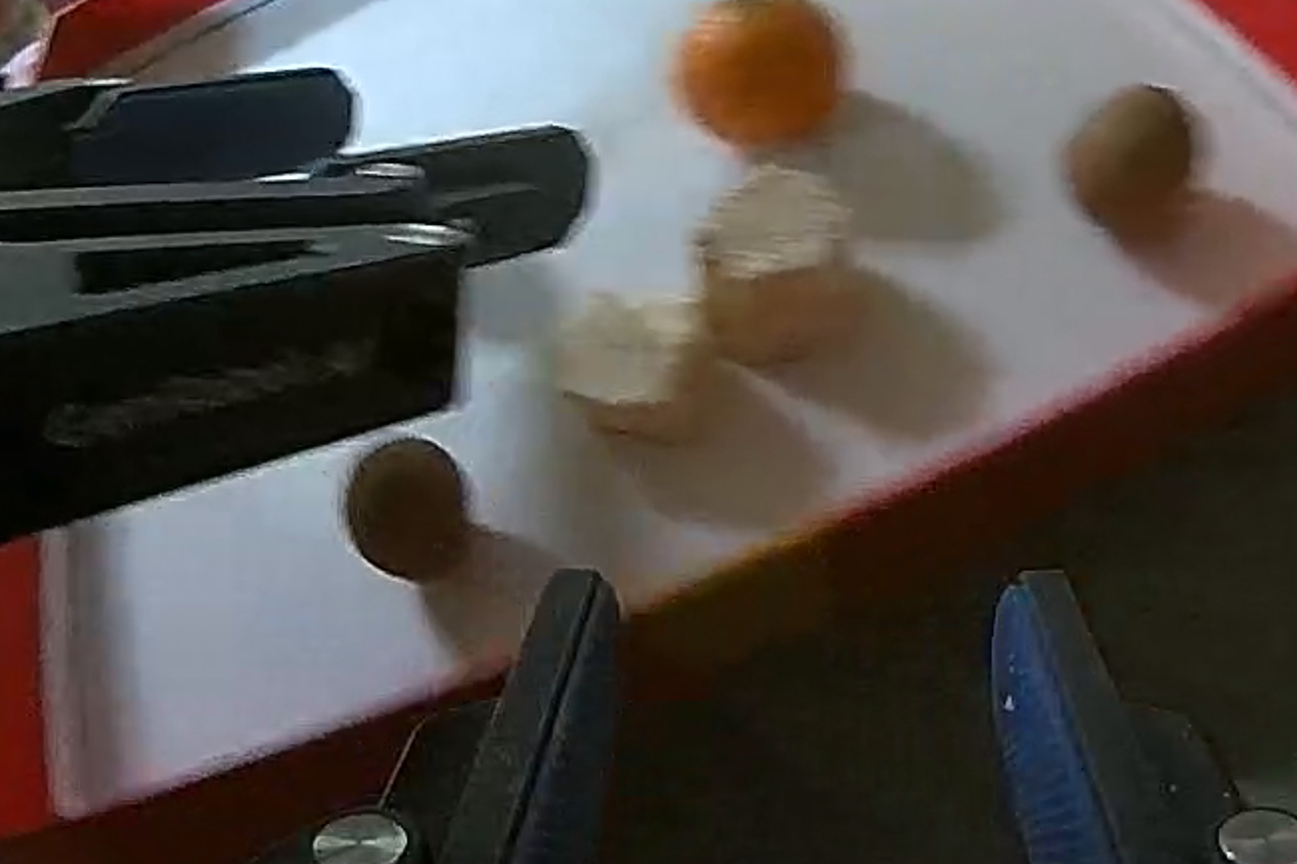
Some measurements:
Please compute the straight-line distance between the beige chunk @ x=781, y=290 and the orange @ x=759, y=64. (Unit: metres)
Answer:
It's about 0.049 metres.
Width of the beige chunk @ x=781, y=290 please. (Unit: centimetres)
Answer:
That'd be about 2.4 centimetres.
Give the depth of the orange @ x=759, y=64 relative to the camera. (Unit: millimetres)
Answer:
Estimated at 223 millimetres.
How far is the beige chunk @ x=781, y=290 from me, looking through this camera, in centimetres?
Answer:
That's 19.6 centimetres.
